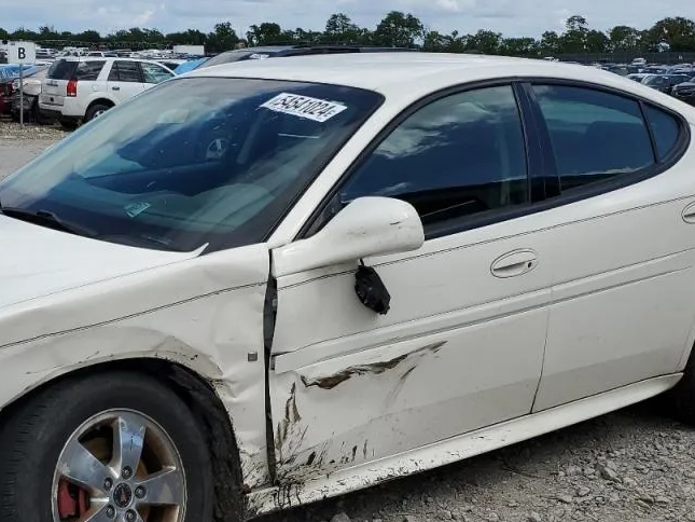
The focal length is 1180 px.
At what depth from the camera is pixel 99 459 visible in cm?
310

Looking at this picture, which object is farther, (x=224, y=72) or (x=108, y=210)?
(x=224, y=72)

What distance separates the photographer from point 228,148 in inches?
153

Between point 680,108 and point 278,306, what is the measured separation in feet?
7.76

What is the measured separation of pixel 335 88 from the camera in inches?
160

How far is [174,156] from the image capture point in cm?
399

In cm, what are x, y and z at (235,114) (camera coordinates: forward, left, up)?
(407, 38, 50)

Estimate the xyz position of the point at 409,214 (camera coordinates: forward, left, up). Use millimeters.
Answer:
(3471, -177, 134)

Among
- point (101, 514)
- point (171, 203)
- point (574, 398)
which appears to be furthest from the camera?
point (574, 398)

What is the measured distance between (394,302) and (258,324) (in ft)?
1.64

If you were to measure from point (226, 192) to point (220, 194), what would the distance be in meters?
0.02

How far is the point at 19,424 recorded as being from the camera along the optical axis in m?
2.91

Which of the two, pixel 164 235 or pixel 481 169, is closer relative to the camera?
pixel 164 235

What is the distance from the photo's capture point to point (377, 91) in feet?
13.1

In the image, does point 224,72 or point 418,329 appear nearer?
point 418,329

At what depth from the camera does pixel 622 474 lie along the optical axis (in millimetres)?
4595

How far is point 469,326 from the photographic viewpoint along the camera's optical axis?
392cm

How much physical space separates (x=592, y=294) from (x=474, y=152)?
695 millimetres

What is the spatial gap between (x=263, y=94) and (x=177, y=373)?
126cm

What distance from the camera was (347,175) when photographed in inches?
146

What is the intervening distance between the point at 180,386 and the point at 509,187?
4.71 feet

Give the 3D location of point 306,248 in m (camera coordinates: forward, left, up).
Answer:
(3.47, 0.12, 0.04)

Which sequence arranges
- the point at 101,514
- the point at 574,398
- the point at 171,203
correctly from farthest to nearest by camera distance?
the point at 574,398 → the point at 171,203 → the point at 101,514
